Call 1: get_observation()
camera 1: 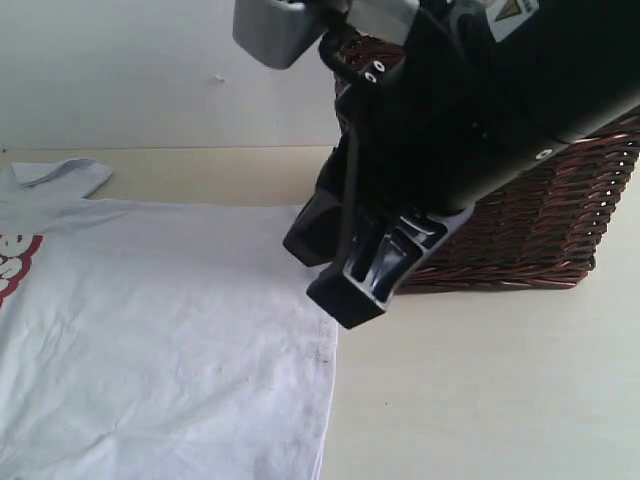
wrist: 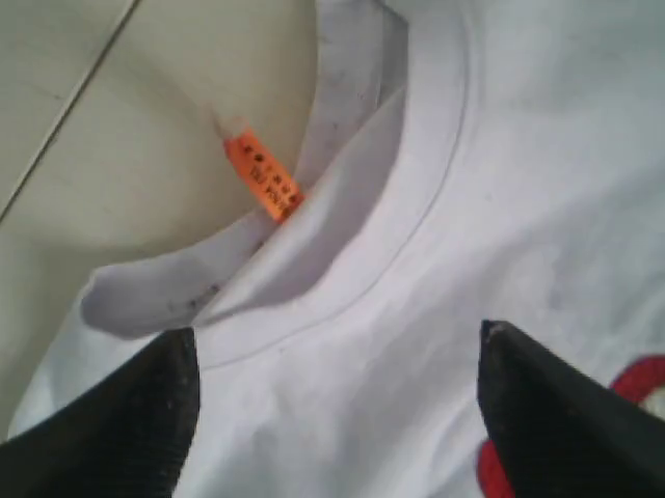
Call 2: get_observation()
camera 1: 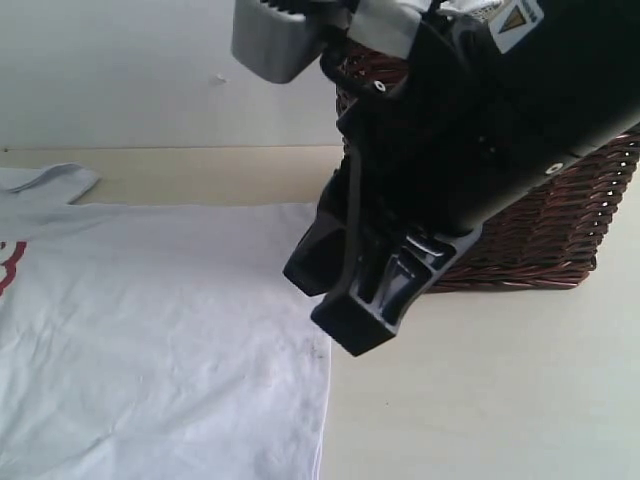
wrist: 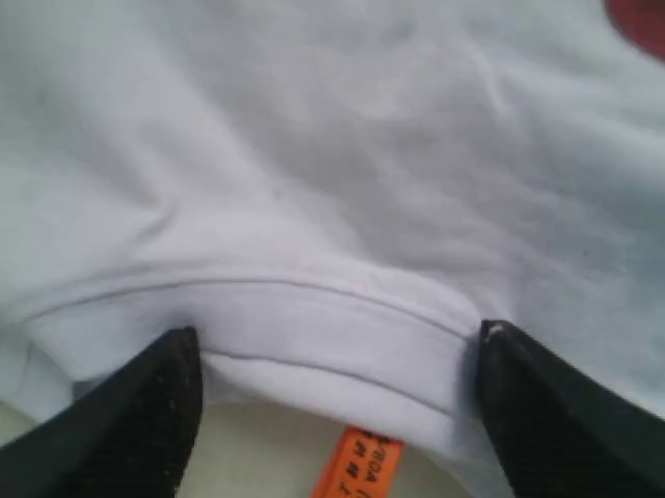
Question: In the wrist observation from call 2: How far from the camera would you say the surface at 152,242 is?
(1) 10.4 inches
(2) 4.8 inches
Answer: (2) 4.8 inches

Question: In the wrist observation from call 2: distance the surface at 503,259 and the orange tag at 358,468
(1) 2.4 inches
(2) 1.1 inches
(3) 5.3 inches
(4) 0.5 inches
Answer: (1) 2.4 inches

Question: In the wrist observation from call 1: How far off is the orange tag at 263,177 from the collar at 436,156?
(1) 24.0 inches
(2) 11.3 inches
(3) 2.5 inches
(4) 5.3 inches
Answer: (3) 2.5 inches

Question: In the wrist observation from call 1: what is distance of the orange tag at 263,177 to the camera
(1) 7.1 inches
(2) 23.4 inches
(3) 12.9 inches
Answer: (1) 7.1 inches

